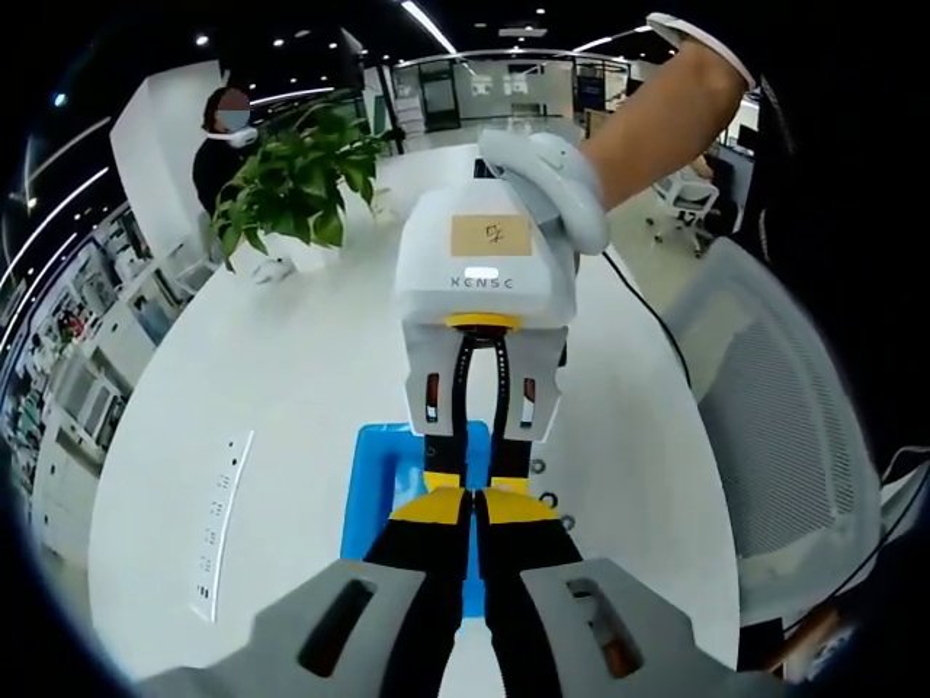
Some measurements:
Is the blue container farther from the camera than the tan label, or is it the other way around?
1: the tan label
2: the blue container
2
